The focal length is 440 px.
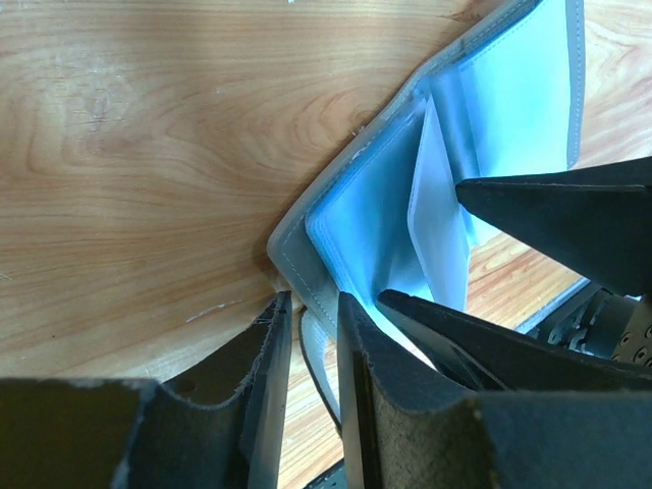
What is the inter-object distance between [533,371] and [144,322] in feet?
0.34

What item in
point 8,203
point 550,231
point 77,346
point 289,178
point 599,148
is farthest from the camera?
point 599,148

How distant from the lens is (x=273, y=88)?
11.9 centimetres

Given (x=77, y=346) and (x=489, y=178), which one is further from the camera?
(x=489, y=178)

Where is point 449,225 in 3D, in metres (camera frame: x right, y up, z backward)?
(0.050, 0.008, -0.180)

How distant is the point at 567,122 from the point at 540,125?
0.067ft

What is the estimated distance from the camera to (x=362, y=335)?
10.3 cm

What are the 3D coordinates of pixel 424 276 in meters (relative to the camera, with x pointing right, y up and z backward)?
(0.040, -0.013, -0.179)

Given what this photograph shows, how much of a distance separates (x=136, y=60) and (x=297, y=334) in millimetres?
104

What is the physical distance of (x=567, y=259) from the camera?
0.17 metres

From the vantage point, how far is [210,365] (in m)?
0.08

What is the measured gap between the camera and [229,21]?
0.10 metres

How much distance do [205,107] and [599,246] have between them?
0.14m

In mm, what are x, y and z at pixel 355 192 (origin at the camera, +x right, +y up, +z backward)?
(9, 17, -141)

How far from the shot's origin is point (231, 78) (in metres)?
0.11

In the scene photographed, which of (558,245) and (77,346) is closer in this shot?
(77,346)

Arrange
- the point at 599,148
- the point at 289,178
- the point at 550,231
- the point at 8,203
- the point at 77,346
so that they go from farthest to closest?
1. the point at 599,148
2. the point at 550,231
3. the point at 289,178
4. the point at 77,346
5. the point at 8,203

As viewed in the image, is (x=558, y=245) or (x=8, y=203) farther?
(x=558, y=245)

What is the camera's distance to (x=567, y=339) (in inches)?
15.24

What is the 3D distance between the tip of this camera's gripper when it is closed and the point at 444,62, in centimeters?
9.3

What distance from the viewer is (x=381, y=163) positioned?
5.72 inches

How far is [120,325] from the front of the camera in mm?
114

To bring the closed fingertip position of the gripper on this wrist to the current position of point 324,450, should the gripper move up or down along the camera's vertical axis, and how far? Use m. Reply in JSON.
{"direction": "down", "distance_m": 0.078}

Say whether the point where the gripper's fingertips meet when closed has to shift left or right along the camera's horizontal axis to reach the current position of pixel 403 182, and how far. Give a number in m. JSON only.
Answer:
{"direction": "right", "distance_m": 0.032}

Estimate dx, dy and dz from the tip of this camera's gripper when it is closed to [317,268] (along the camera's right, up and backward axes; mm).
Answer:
(2, 11, 4)

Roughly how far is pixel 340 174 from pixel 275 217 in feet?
0.08

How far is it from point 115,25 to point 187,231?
51 millimetres
